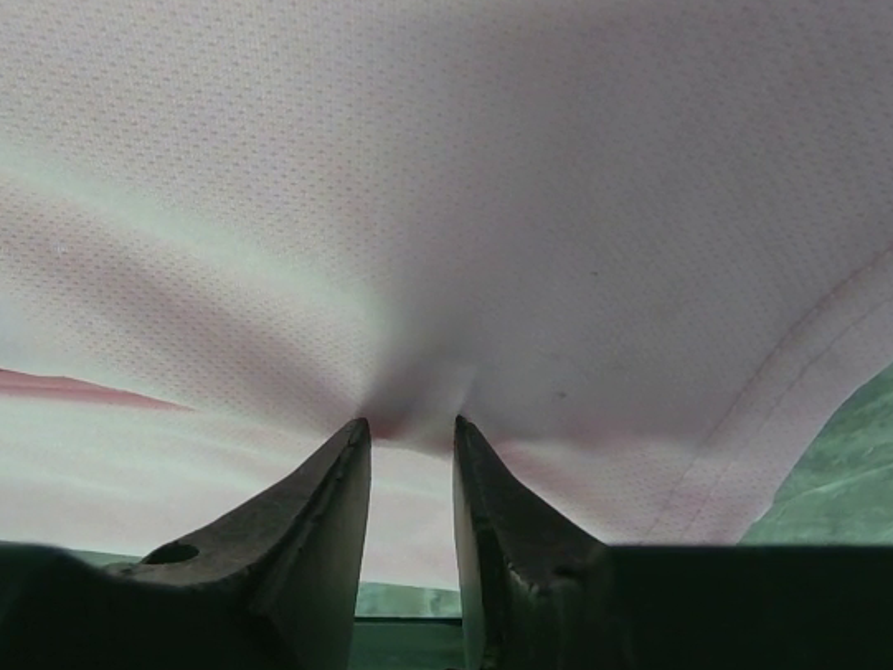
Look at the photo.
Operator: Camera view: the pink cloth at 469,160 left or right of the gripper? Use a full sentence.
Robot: To reach the pink cloth at 469,160, the hand has to go right.
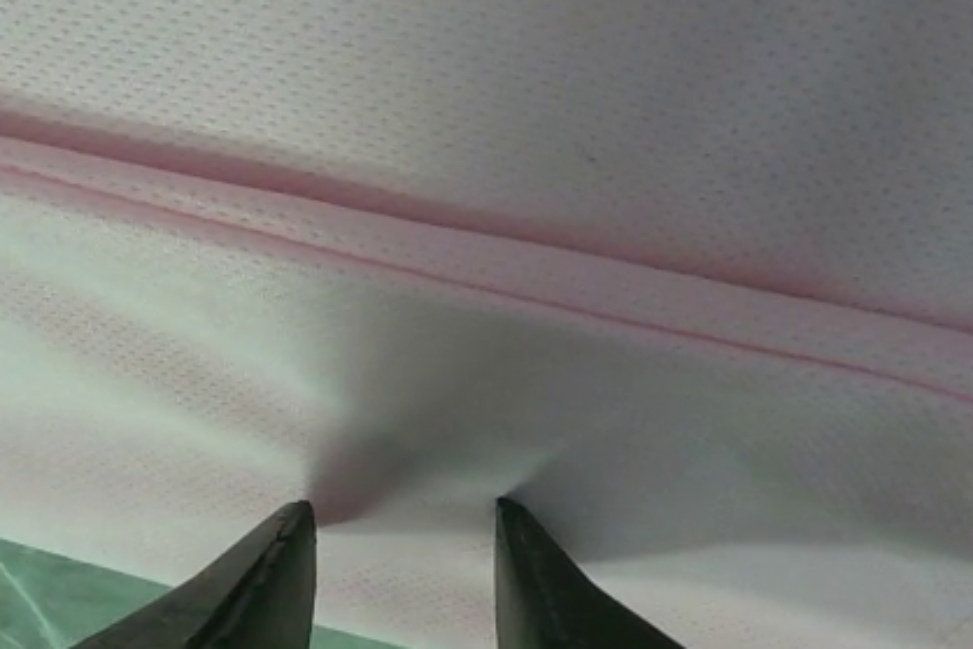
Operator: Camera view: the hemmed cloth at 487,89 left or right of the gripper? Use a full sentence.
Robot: To reach the hemmed cloth at 487,89, the hand has to go right.
